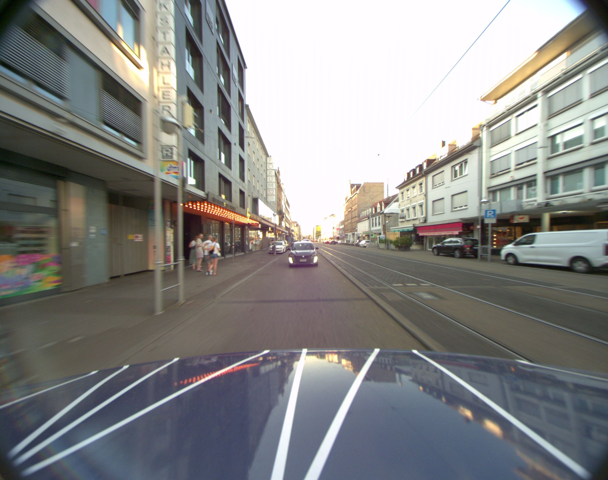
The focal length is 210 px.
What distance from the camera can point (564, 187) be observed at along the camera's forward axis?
1399 centimetres

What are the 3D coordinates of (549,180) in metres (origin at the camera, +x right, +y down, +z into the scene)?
(16.89, -4.30, 14.80)

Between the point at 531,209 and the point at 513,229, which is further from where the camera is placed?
the point at 513,229

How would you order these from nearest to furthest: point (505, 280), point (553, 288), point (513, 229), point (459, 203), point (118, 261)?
point (553, 288) < point (505, 280) < point (118, 261) < point (513, 229) < point (459, 203)

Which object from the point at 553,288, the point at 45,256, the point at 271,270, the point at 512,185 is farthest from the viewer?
the point at 512,185

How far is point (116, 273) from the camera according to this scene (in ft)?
27.4

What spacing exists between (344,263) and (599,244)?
11006mm

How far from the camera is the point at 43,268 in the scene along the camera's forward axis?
5.42 meters

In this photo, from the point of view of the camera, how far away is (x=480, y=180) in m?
20.1

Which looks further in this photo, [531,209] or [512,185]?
[512,185]

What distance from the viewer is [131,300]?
599cm

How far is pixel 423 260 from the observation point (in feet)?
52.6

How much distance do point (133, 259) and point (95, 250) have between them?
2604mm

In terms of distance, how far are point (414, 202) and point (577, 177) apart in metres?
18.7

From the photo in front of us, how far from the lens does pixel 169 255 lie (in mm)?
10358

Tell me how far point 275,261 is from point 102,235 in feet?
35.9

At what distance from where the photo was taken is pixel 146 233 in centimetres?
993

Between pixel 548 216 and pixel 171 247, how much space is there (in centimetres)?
2398

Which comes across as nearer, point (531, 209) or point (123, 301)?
point (123, 301)

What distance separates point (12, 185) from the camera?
190 inches

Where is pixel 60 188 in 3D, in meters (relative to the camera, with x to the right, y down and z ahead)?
(-6.58, -1.45, 5.75)

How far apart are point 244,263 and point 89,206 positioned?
9.21m

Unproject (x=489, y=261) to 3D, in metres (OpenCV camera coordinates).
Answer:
(12.69, 1.29, 14.68)
